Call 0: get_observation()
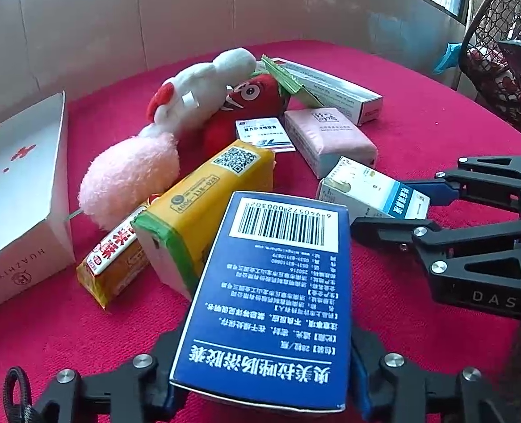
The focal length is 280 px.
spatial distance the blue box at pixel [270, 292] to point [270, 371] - 0.026 m.
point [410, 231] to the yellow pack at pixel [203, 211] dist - 0.110 m.
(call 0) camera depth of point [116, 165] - 0.151 m.
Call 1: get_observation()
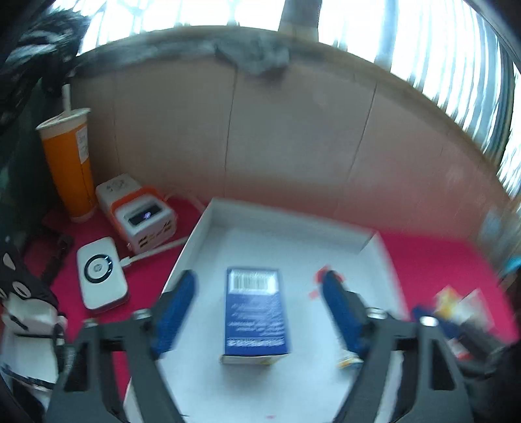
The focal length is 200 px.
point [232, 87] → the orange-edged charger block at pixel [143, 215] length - 0.197 m.
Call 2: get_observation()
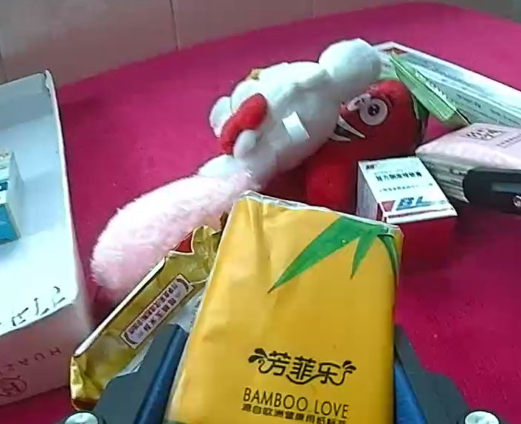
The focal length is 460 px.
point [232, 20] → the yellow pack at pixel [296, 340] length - 0.492 m.
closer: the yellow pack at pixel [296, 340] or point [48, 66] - The yellow pack at pixel [296, 340].
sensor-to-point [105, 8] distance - 0.429 m.
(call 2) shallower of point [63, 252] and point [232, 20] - Point [63, 252].
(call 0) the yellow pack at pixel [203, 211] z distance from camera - 0.118 m.
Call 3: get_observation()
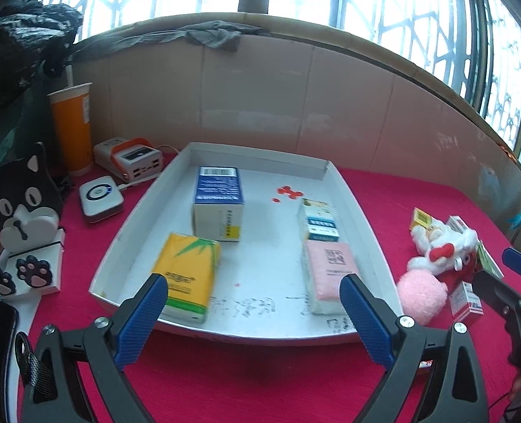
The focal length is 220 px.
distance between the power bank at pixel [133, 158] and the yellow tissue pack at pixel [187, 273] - 0.229 m.
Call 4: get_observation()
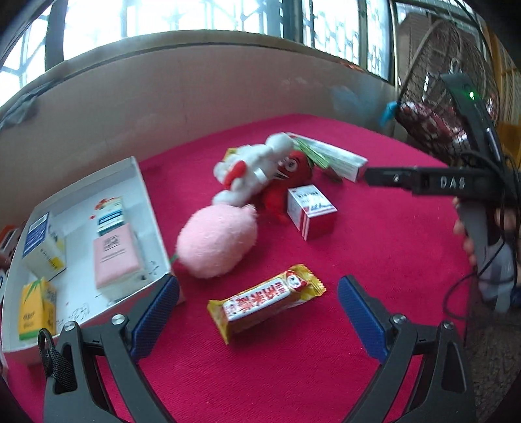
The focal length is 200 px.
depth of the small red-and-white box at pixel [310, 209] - 0.184 m.
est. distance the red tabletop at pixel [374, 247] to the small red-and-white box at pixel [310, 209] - 0.082 m.
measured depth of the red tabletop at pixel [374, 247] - 0.185 m.
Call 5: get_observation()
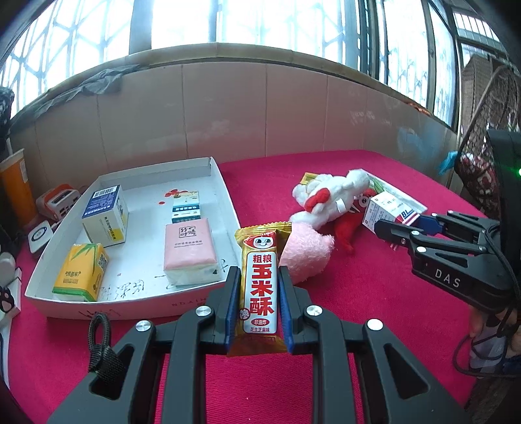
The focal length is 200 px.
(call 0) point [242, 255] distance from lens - 0.095 m.
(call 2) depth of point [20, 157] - 0.318 m.
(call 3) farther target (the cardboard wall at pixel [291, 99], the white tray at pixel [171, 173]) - The cardboard wall.
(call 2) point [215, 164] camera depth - 0.228 m.
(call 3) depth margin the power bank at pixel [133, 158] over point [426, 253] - 0.074 m.
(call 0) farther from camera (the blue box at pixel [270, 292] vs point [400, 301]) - Point [400, 301].
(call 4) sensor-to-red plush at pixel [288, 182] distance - 0.234 m.
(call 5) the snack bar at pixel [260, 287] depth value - 0.100 m.
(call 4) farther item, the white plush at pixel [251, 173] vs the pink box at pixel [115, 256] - The white plush.
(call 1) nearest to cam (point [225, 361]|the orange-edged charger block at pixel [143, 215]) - Point [225, 361].
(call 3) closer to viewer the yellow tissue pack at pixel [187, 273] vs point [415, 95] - The yellow tissue pack at pixel [187, 273].
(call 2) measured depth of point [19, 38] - 0.395 m.
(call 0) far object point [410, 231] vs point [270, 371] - Point [410, 231].
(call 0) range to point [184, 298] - 0.151 m.
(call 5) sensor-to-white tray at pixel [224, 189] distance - 0.264 m.
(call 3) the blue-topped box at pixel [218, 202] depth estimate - 0.203 m.
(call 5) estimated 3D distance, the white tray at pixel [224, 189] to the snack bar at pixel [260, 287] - 0.186 m.
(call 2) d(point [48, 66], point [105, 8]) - 0.086 m.
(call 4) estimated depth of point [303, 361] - 0.111 m.
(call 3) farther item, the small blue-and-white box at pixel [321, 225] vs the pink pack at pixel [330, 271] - The small blue-and-white box.
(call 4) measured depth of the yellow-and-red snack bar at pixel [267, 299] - 0.127 m.
